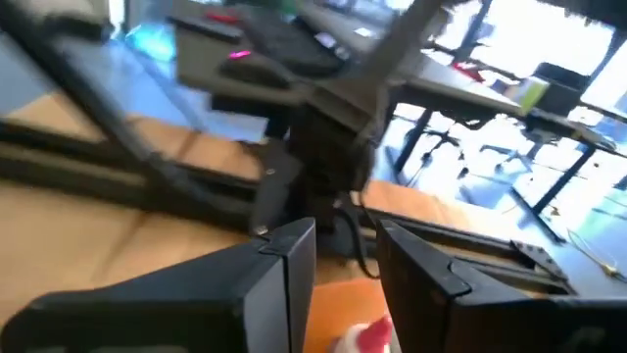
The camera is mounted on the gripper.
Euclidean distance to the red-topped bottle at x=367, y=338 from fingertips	9 cm
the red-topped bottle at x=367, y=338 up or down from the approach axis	down
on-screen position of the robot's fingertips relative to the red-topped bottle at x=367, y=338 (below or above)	above
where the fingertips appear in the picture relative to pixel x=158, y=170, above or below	below
